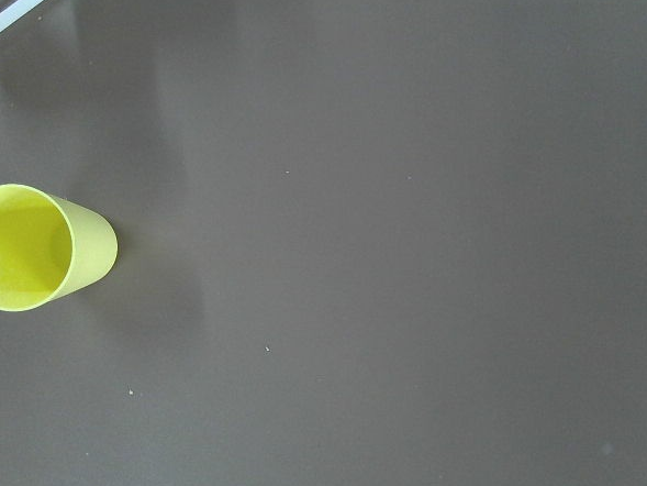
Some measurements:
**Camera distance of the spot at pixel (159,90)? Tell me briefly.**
The spot at pixel (159,90) sits 37.9 cm from the camera.

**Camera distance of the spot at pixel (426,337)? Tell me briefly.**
The spot at pixel (426,337) sits 37.3 cm from the camera.

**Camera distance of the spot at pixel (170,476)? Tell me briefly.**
The spot at pixel (170,476) sits 38.1 cm from the camera.

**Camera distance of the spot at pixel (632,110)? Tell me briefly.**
The spot at pixel (632,110) sits 36.7 cm from the camera.

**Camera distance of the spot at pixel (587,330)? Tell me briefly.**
The spot at pixel (587,330) sits 36.9 cm from the camera.

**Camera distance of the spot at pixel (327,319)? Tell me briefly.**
The spot at pixel (327,319) sits 37.6 cm from the camera.

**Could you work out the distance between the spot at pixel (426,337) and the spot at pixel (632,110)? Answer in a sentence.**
In the real scene, the spot at pixel (426,337) and the spot at pixel (632,110) are separated by 22.2 cm, point to point.

